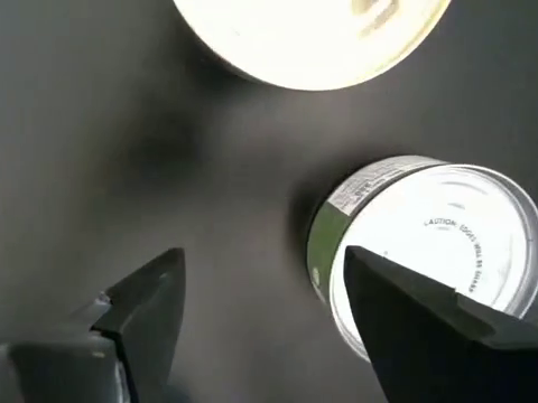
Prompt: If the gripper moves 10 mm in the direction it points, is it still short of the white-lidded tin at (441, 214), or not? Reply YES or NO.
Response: YES

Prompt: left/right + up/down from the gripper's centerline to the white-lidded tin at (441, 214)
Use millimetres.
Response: right: 67; up: 5

